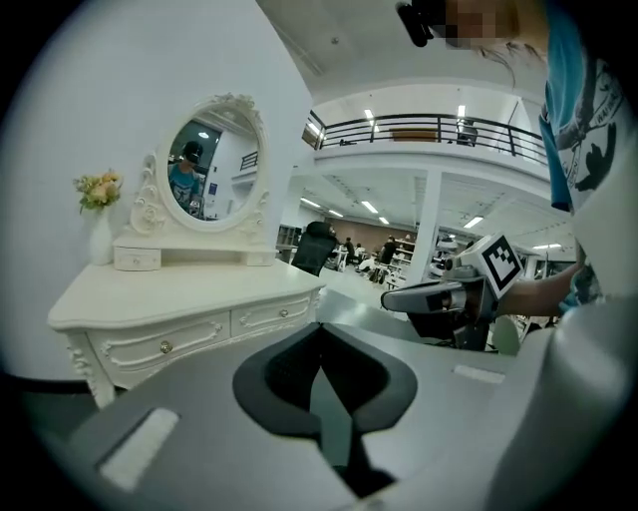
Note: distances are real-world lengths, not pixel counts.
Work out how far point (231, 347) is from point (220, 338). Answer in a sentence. The real-world distance between point (231, 347) and point (220, 338) is approximately 0.06 meters.
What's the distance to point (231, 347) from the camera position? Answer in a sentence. Relative to the camera, point (231, 347) sits at a depth of 0.41 meters.
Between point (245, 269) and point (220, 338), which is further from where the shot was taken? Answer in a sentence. Checking point (220, 338) against point (245, 269), the farther from the camera turns out to be point (245, 269).
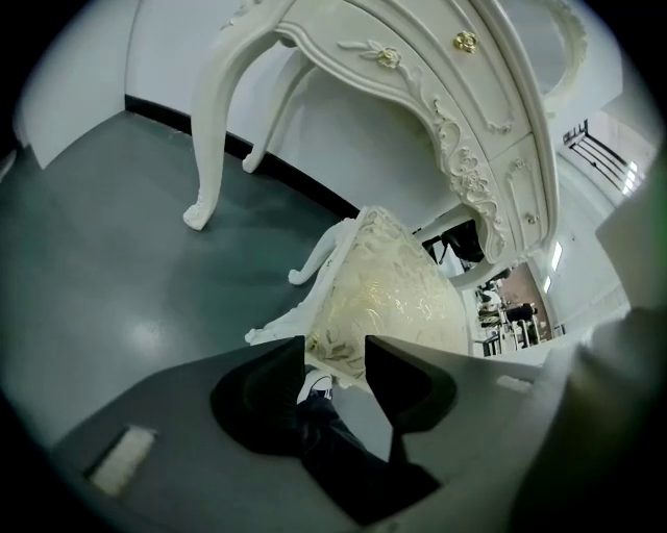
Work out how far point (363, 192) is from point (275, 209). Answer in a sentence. The real-world distance between point (363, 192) and point (275, 209) is approximately 0.42 meters.
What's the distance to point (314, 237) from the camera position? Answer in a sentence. Relative to the camera, point (314, 237) sits at a depth of 0.70 meters.
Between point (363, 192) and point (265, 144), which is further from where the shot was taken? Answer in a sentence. Checking point (265, 144) against point (363, 192), the farther from the camera turns out to be point (363, 192).
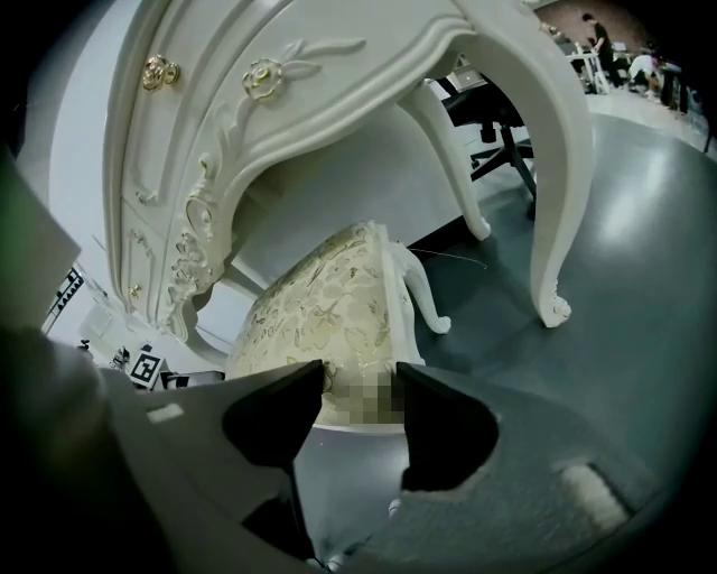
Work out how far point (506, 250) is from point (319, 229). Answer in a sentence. The real-world distance between point (506, 250) and point (319, 229) is approximately 0.66 meters.
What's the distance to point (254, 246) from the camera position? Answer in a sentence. Relative to the camera, point (254, 246) sits at a depth of 0.63 meters.
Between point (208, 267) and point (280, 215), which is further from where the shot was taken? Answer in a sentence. Checking point (280, 215) against point (208, 267), the farther from the camera turns out to be point (280, 215).
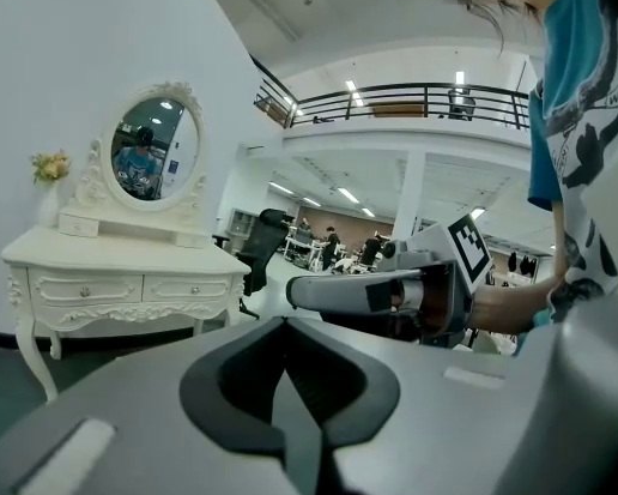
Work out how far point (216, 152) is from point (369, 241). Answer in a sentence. The real-world distance between point (216, 152) and point (369, 241) is approximately 4.79 meters.
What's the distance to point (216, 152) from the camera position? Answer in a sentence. Relative to the camera, point (216, 152) sits at a depth of 0.90 meters.
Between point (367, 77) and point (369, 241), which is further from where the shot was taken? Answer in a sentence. Checking point (369, 241) against point (367, 77), the farther from the camera turns out to be point (369, 241).
